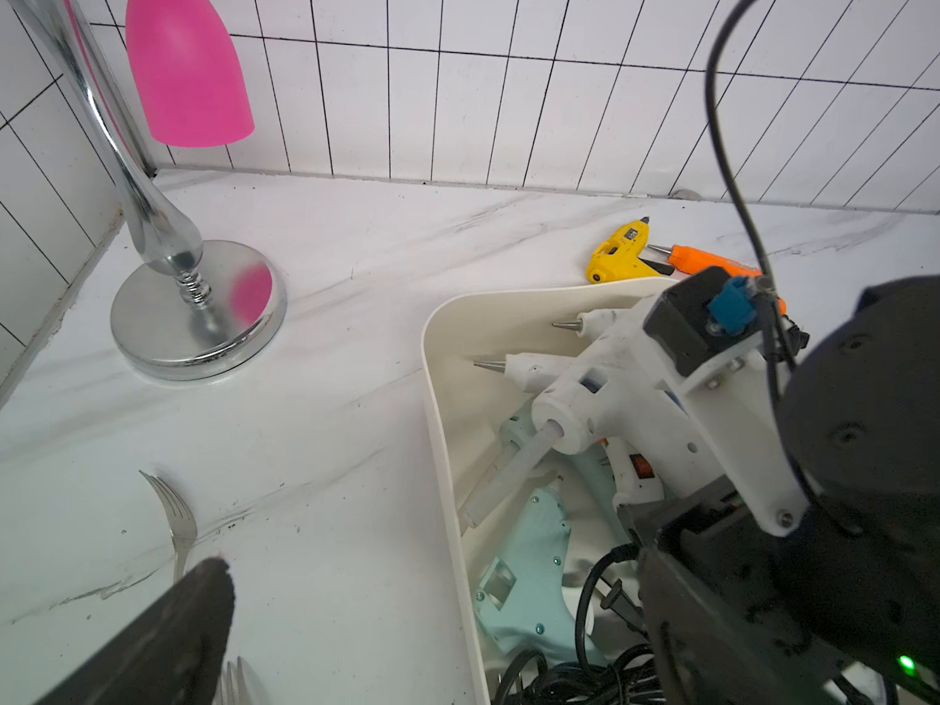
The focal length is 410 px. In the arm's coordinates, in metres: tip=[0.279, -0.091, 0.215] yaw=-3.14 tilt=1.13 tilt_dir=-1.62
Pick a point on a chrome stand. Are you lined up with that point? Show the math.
Chrome stand: at (197, 314)
Where the gripper would land if lowered vertically: (390, 639)
Error right in the image: about -0.182 m
Error up in the image: about 0.221 m
Image right, in the arm's axes = (cos(yaw), sin(yaw)) = (cos(-3.14), sin(-3.14)) = (-1.000, -0.002)
Image up, in the arm's axes = (-sin(yaw), cos(yaw)) = (0.002, -1.000)
Move = error right * image right + error up * image up = -0.182 * (-1.000, -0.002) + 0.221 * (0.002, -1.000) = (0.182, -0.221) m
Goal = tip + move = (0.279, -0.091) + (0.182, -0.221) = (0.461, -0.312) m
Length of the move = sqrt(0.182^2 + (-0.221)^2) = 0.286 m
Lined up (within 0.02 m)? 0.286 >= 0.02, so no
